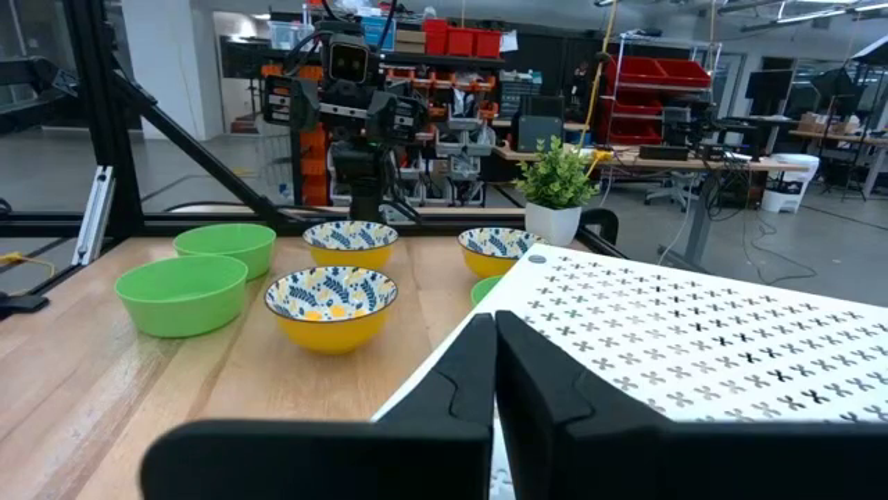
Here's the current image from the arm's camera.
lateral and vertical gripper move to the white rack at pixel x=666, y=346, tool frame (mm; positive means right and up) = (+72, -36)
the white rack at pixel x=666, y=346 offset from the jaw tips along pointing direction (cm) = 4.9
